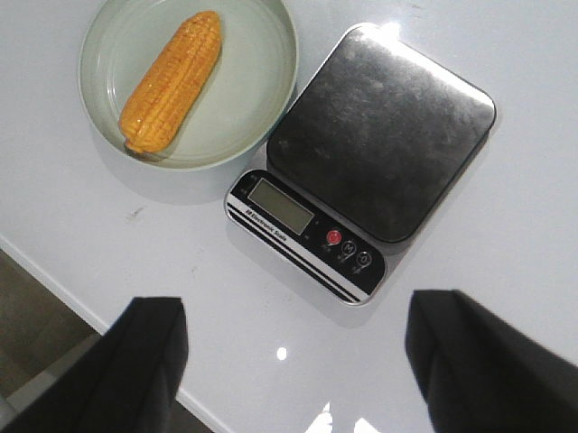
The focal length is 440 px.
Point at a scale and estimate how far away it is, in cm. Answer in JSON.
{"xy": [352, 171], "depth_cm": 34.6}
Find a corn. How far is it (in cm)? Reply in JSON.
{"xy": [155, 110], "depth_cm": 36.7}
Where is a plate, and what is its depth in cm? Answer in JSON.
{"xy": [246, 95], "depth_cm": 39.9}
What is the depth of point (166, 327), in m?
0.095
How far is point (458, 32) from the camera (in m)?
0.391
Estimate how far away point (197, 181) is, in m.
0.401
